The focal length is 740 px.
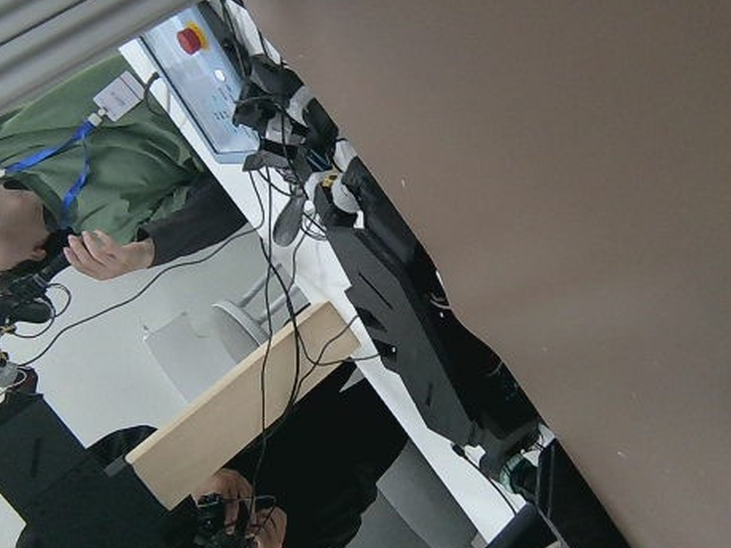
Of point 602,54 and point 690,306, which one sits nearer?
point 602,54

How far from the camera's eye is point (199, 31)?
89.3 centimetres

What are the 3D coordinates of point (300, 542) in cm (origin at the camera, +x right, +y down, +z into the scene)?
(-14.1, 58.2, 159.4)

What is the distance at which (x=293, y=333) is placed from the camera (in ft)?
3.947

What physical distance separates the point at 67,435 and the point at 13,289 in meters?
0.265

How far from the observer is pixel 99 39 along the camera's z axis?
52.5cm

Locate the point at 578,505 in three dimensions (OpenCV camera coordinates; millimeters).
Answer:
(193, 210, 662)

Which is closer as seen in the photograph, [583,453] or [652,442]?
[652,442]

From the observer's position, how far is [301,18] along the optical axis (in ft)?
1.803

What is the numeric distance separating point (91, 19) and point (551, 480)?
0.526 metres

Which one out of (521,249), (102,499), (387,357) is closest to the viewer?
(521,249)

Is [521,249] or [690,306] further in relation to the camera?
[521,249]

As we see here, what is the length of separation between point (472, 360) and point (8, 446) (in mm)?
730

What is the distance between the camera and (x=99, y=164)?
5.345 ft

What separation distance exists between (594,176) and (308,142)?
468 mm

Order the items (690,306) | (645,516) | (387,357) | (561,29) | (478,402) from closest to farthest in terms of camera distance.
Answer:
1. (561,29)
2. (690,306)
3. (645,516)
4. (478,402)
5. (387,357)

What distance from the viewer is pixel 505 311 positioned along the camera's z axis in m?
0.585

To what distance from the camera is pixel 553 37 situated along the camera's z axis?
0.379 metres

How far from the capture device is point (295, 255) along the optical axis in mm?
1193

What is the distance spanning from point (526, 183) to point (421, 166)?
102 mm

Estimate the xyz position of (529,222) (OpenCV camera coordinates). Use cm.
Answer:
(10.9, -3.4, 49.0)

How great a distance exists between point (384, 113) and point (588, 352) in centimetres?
22.8

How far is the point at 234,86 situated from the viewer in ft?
2.994
